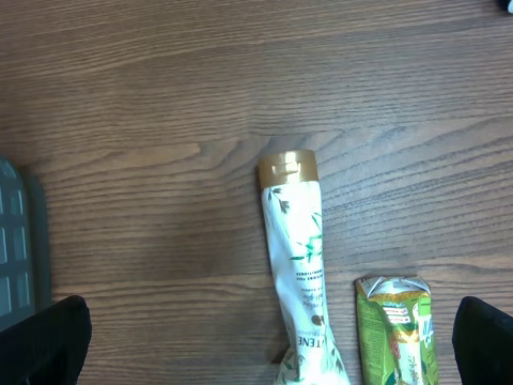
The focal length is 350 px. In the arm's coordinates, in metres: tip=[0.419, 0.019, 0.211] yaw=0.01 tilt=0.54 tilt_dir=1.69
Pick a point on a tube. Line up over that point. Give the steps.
Tube: at (312, 365)
Going straight down, the gripper lands at: (278, 256)
Error right in the picture ~ 0.025 m
Error up in the picture ~ -0.075 m
Picture right, in the arm's axes = (cos(yaw), sin(yaw)) = (cos(0.01), sin(0.01)) = (1.000, 0.010)
Picture up, in the arm's axes = (-sin(yaw), cos(yaw)) = (-0.010, 1.000)
Move = error right * picture right + error up * picture up = 0.025 * (1.000, 0.010) + (-0.075) * (-0.010, 1.000) = (0.026, -0.075) m
Target = tip + move = (0.419, 0.019) + (0.026, -0.075) = (0.445, -0.056) m
Length of the move = sqrt(0.026**2 + (-0.075)**2) = 0.079 m
Lined up to begin with (within 0.02 m)? 0.079 >= 0.02, so no
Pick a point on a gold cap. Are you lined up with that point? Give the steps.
Gold cap: at (286, 167)
Going straight down, the gripper lands at: (278, 256)
Error right in the picture ~ 0.007 m
Error up in the picture ~ 0.069 m
Picture right, in the arm's axes = (cos(yaw), sin(yaw)) = (cos(0.01), sin(0.01)) = (1.000, 0.010)
Picture up, in the arm's axes = (-sin(yaw), cos(yaw)) = (-0.010, 1.000)
Move = error right * picture right + error up * picture up = 0.007 * (1.000, 0.010) + 0.069 * (-0.010, 1.000) = (0.006, 0.069) m
Target = tip + move = (0.419, 0.019) + (0.006, 0.069) = (0.425, 0.088) m
Length of the move = sqrt(0.006**2 + 0.069**2) = 0.069 m
Lined up (within 0.02 m)? 0.069 >= 0.02, so no
